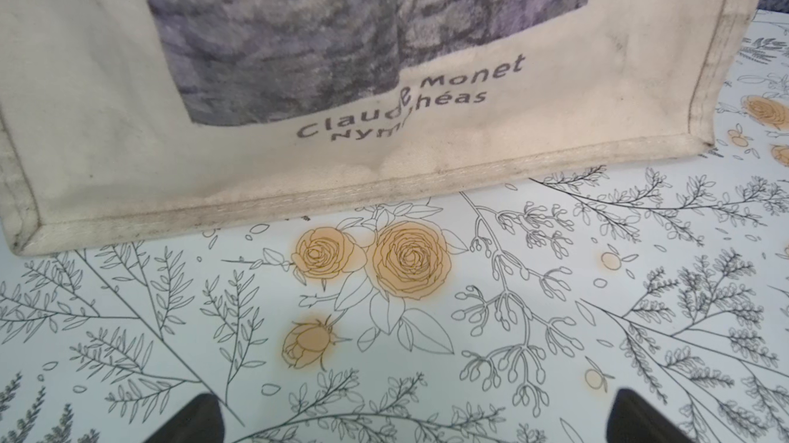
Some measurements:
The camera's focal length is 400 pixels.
The sideways and vertical offset from the gripper's axis to the cream tote bag at [220, 30] is 48 mm left and 76 mm up.
The gripper's remaining advance to be level with the cream tote bag at [220, 30] is 45 mm.
